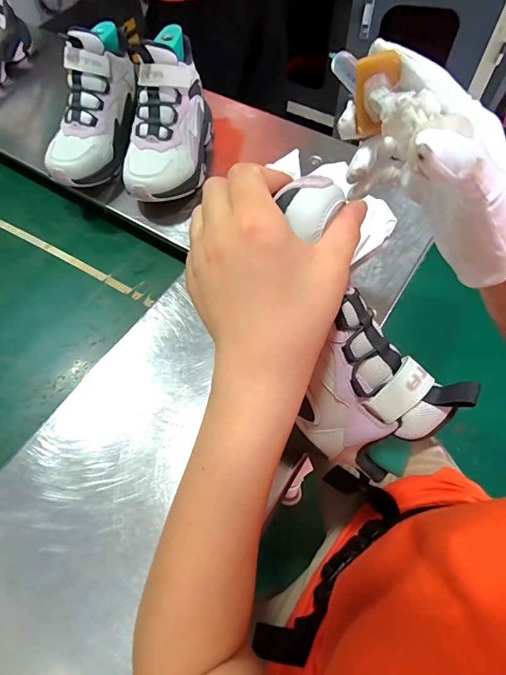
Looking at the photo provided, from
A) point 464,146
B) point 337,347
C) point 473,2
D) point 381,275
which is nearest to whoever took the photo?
point 464,146

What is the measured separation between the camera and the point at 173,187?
49.9cm

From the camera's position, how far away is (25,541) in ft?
1.142

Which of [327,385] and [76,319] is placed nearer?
[327,385]

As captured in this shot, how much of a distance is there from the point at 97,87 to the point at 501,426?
1230 mm

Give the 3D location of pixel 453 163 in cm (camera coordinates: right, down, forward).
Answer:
(10.0, -8.7, 19.2)

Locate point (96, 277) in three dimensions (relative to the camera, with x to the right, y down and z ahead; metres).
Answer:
(-0.210, -0.080, 0.519)

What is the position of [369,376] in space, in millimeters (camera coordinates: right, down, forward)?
(77, 26, 256)

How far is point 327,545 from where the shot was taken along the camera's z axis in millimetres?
495

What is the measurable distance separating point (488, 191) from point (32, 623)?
1.519 ft

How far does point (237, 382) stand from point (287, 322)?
4.2cm

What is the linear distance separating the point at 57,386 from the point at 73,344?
0.178 ft

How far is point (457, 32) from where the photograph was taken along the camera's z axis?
1.176 m

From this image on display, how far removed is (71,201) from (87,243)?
9.3cm

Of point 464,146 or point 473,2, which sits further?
point 473,2

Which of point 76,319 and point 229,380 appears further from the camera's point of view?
point 76,319

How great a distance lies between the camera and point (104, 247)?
54.4 centimetres

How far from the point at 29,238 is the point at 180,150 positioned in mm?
252

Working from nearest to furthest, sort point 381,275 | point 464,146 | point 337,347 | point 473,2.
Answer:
point 464,146
point 337,347
point 381,275
point 473,2

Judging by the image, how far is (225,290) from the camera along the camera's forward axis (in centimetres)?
20.3

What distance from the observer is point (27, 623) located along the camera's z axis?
0.329m

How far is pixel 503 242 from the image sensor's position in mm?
233

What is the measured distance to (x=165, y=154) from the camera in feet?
1.620
